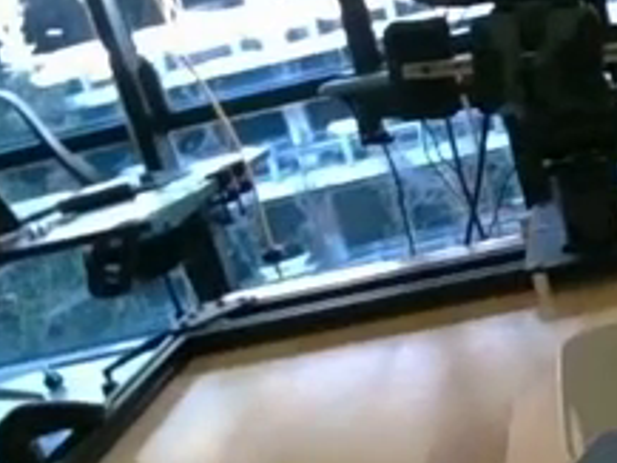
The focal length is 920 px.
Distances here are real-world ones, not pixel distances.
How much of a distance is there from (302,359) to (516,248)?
0.688 feet

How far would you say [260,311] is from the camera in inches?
34.18

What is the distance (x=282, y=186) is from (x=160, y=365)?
108.69 inches

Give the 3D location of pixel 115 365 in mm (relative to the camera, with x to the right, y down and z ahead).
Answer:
(-699, 514, 3746)

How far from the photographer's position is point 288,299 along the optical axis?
2.879 feet

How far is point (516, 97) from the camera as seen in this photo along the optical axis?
0.57 metres

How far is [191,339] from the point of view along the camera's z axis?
2.787ft

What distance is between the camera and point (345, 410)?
638mm

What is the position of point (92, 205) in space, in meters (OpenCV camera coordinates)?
(-0.494, -0.054, 2.428)

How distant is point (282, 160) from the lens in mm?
3597

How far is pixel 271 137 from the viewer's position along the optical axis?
3.70 meters

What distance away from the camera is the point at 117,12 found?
3.75 meters

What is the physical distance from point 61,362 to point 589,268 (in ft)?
11.10

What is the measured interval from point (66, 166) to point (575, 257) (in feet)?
9.13

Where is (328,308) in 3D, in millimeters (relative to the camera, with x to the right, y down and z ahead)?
(20, 67, 819)

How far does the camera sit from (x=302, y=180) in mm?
3541
